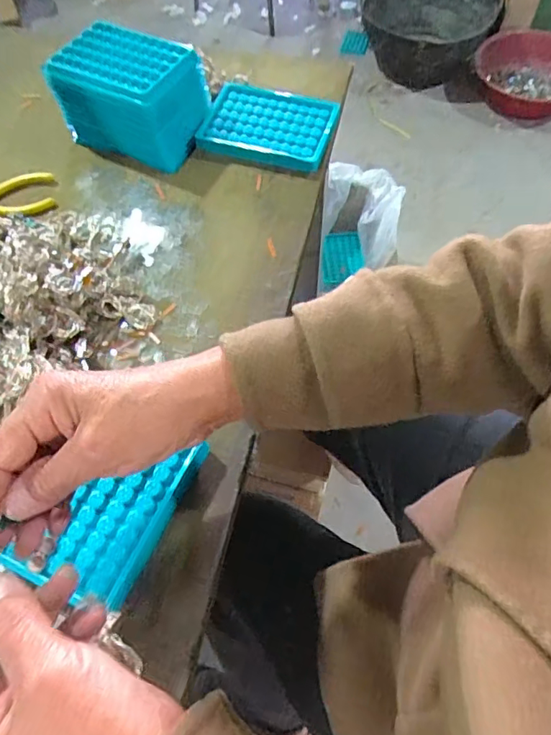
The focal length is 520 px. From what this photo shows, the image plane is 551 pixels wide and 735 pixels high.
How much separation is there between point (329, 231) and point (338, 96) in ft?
1.788

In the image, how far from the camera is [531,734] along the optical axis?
177 millimetres

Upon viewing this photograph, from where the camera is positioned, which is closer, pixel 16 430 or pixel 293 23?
pixel 16 430

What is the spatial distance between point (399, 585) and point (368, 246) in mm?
789

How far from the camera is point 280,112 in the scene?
549 mm

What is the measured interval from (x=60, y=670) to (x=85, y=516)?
146 millimetres

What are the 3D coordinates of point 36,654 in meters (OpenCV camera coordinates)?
(-0.099, 0.119, 0.216)

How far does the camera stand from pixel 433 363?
289mm

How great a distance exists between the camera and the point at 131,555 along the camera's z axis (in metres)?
0.341

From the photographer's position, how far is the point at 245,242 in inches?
19.32

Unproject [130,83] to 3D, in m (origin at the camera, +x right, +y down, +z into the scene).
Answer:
(-0.134, -0.263, 0.482)

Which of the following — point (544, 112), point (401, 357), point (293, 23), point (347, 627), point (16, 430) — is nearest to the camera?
point (16, 430)

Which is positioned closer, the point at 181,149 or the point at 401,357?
the point at 401,357

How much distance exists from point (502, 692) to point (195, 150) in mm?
520

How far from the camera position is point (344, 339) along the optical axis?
28.0 cm

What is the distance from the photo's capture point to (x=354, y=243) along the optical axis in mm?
1146

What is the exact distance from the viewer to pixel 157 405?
10.34 inches

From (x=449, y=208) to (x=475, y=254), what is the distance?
1.389 metres

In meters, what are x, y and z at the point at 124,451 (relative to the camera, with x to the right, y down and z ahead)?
(-0.074, 0.041, 0.257)

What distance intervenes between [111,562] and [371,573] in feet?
0.655

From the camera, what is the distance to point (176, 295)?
1.513 feet

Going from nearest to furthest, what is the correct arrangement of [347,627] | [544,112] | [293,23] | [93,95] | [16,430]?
[16,430] → [347,627] → [93,95] → [544,112] → [293,23]
